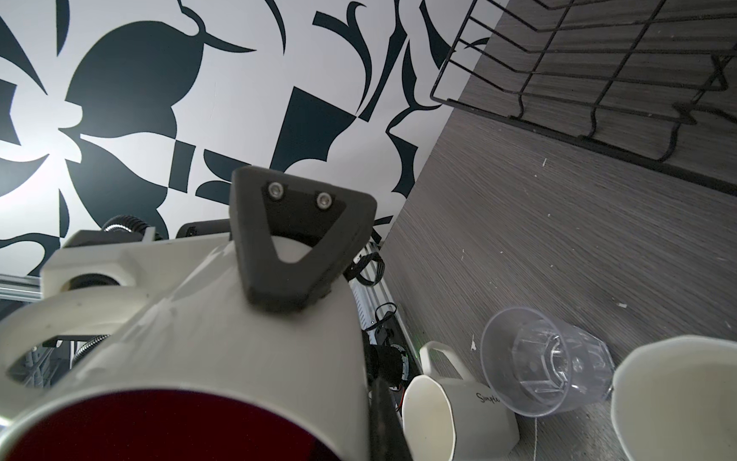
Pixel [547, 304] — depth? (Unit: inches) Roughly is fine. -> 13
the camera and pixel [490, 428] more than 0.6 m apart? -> no
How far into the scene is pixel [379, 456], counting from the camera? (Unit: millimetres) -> 63
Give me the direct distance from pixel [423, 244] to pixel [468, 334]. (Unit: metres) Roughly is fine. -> 0.18
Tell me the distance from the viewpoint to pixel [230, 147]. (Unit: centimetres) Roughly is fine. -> 52
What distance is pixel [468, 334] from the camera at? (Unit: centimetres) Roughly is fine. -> 41
